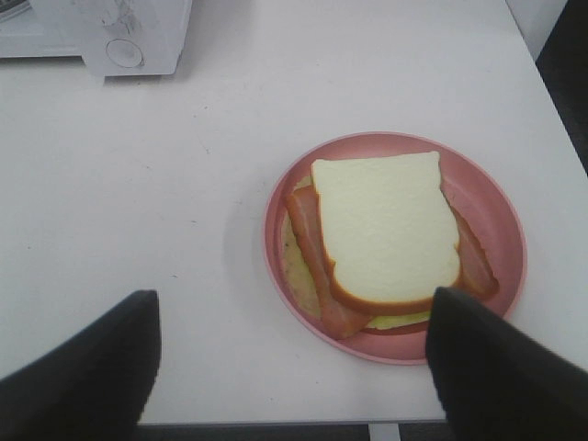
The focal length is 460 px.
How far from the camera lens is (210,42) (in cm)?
55.9

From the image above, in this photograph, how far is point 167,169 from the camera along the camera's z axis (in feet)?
1.478

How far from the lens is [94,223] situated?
16.45 inches

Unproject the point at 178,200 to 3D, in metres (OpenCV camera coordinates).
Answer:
(-0.108, -0.002, 0.429)

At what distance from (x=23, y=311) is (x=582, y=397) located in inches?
15.89

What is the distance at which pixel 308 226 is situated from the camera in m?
0.379

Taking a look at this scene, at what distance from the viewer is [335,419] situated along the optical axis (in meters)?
0.321

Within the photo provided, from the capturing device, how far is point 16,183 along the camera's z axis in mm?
446

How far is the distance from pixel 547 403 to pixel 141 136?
460 mm

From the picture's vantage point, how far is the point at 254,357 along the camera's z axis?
1.135 feet

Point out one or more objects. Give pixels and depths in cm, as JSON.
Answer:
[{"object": "sandwich", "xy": [386, 231], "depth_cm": 34.5}, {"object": "round pink plate", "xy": [487, 207], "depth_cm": 39.5}]

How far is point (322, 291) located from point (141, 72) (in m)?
0.318

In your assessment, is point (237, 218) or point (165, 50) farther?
point (165, 50)

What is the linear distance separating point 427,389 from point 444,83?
0.327m

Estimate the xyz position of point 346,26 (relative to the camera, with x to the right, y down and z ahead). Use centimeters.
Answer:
(6.5, -21.9, 57.1)

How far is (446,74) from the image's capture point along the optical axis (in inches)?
20.33

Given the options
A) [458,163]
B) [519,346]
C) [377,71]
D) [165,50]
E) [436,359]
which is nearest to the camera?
[519,346]

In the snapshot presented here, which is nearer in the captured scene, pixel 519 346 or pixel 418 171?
pixel 519 346
